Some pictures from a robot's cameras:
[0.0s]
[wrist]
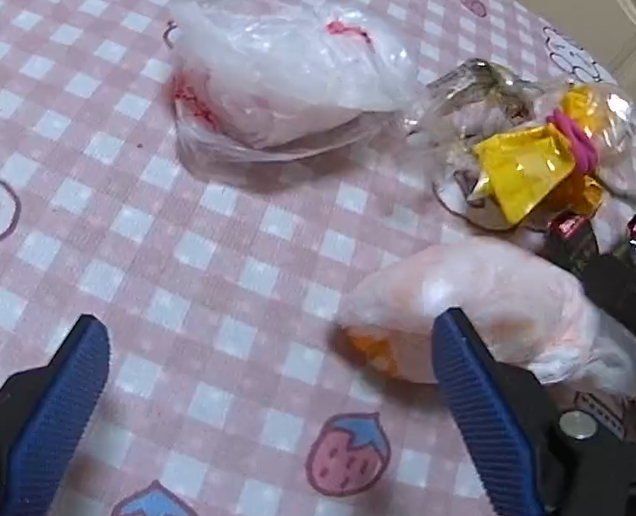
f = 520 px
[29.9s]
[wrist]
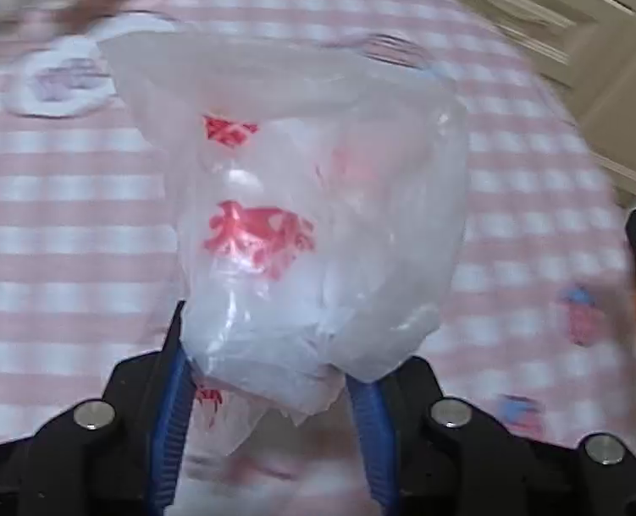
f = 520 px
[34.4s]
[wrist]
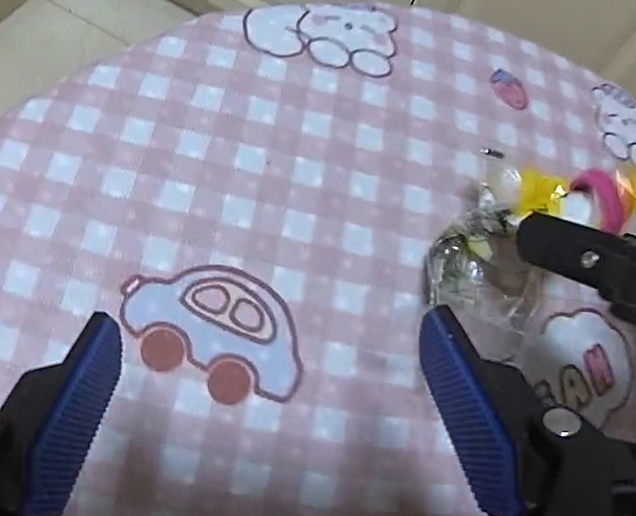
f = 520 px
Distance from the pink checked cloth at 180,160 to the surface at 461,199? About 0.122 m
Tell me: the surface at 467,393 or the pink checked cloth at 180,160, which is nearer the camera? The surface at 467,393
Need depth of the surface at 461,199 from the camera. About 0.225 m
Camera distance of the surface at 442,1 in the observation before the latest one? About 0.301 m
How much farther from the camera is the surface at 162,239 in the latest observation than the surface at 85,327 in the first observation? 0.081 m
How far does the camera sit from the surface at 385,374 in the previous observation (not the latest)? About 0.094 m
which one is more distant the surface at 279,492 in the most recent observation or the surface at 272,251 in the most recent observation The surface at 272,251 in the most recent observation
